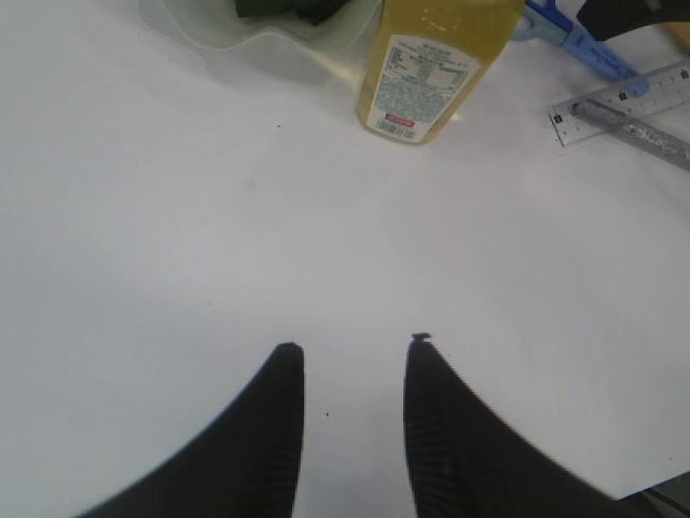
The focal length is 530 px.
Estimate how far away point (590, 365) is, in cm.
34.9
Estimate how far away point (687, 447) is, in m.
0.348
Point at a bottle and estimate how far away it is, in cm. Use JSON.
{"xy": [430, 65], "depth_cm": 24.8}
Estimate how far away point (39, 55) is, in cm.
33.7
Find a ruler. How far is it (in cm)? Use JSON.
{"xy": [620, 104], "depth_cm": 37.3}
